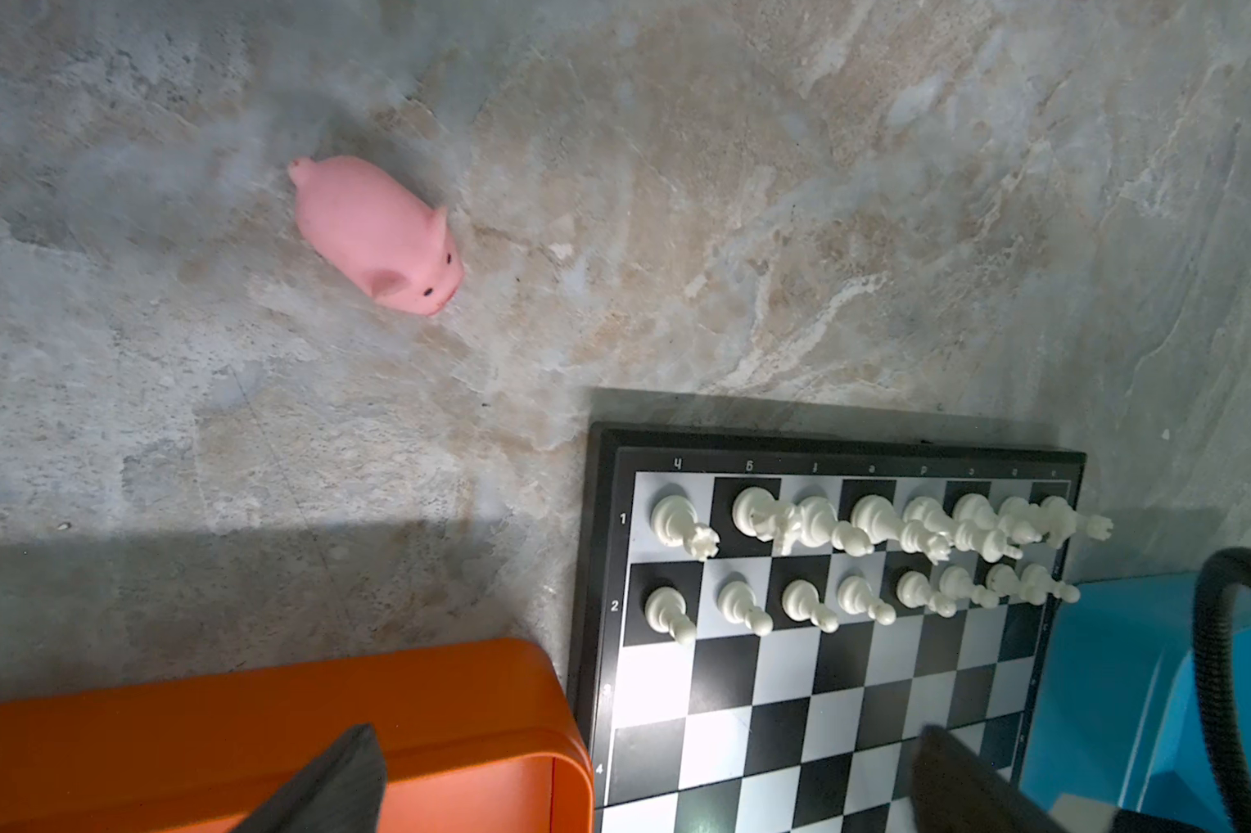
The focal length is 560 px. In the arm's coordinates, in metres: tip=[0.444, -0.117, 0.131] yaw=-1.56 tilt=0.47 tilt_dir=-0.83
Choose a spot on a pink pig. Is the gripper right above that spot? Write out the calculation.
Pink pig: at (377, 231)
Going straight down, the gripper lands at: (522, 531)
Offset right in the image: about -0.041 m
Offset up in the image: about 0.092 m
Image right, in the arm's axes = (cos(yaw), sin(yaw)) = (cos(-1.56), sin(-1.56)) = (0.011, -1.000)
Image up, in the arm's axes = (-sin(yaw), cos(yaw)) = (1.000, 0.011)
Move = offset right * image right + offset up * image up = -0.041 * (0.011, -1.000) + 0.092 * (1.000, 0.011) = (0.092, 0.042) m
Goal = tip + move = (0.444, -0.117) + (0.092, 0.042) = (0.536, -0.075) m
Distance to move = sqrt(0.092^2 + 0.042^2) = 0.101 m
Lined up (within 0.02 m)? 0.101 >= 0.02, so no
